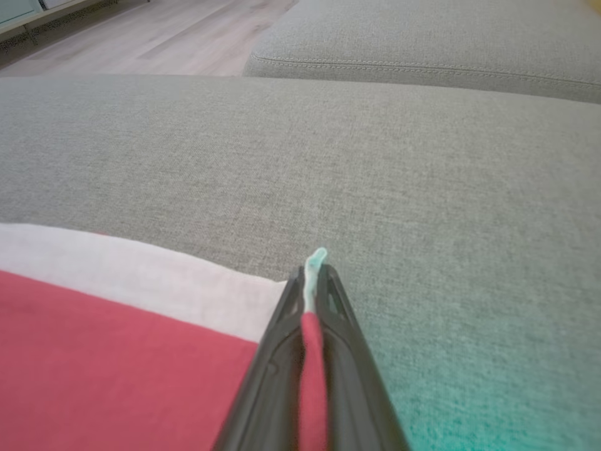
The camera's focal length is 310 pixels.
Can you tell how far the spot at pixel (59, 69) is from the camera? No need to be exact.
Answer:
Around 152 centimeters.
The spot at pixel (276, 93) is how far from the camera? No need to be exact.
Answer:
Around 24 centimeters.
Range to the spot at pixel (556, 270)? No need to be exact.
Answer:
It's roughly 11 centimeters from the lens.
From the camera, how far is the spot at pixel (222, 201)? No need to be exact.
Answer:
14 centimeters or so.
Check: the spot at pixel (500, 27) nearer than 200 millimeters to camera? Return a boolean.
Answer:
false
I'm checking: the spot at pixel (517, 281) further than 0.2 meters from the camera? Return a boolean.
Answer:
false
